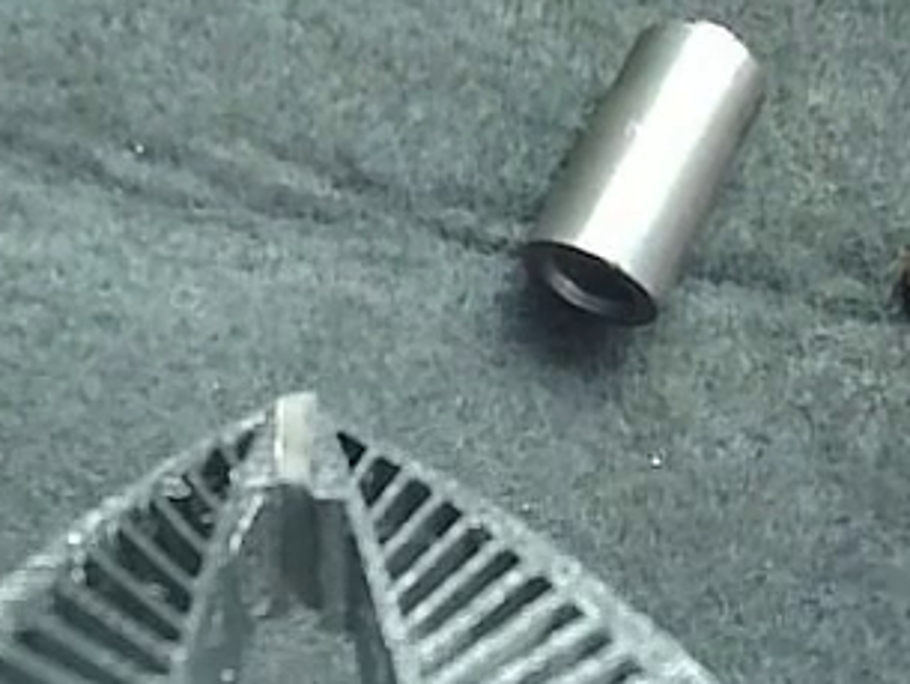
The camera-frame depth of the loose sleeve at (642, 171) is 15 cm.
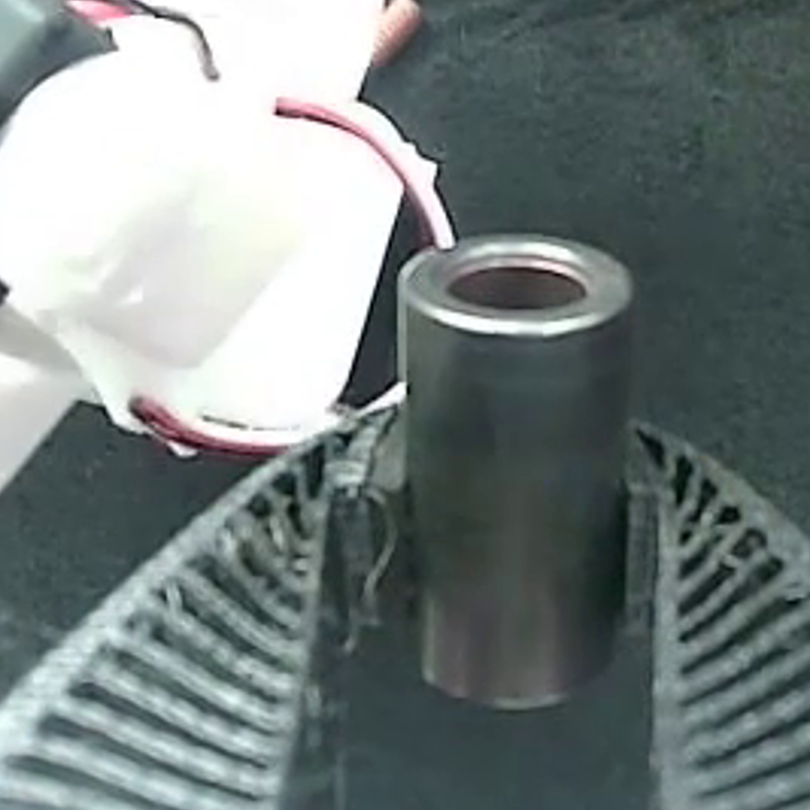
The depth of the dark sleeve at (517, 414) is 11 cm.
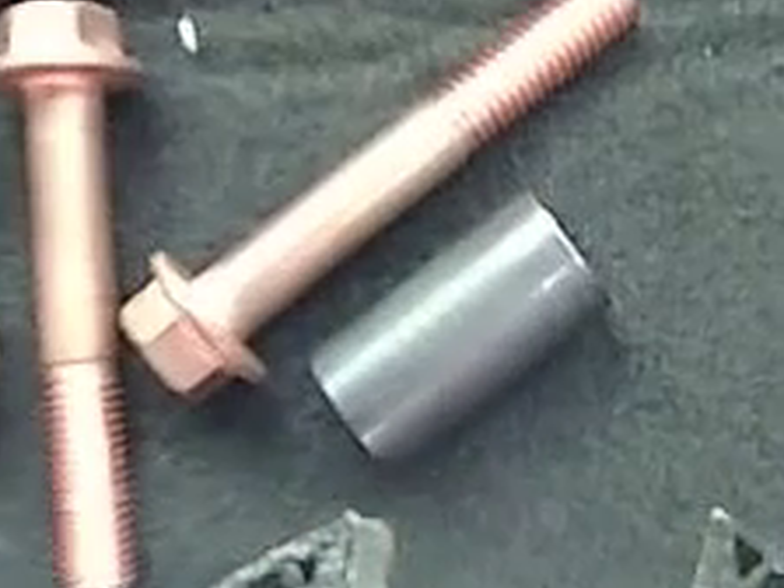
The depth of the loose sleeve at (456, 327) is 20 cm.
